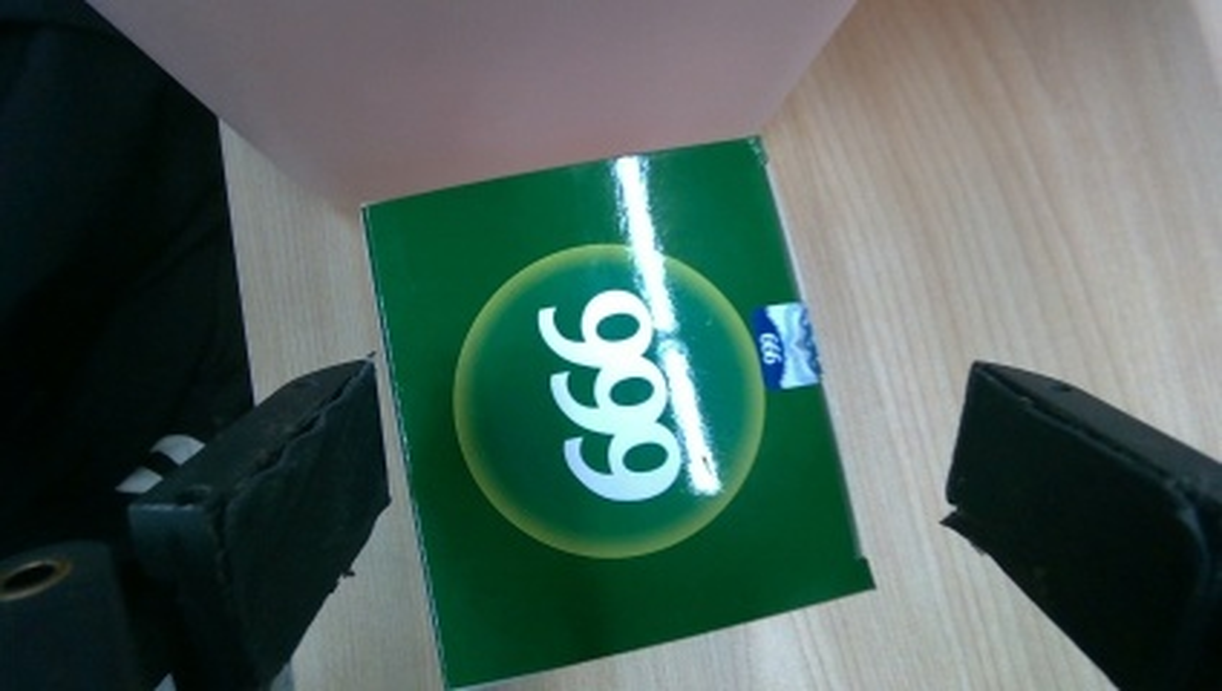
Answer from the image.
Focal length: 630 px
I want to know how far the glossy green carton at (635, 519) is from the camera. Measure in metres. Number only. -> 0.108
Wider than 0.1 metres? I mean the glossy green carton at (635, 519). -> Nope.
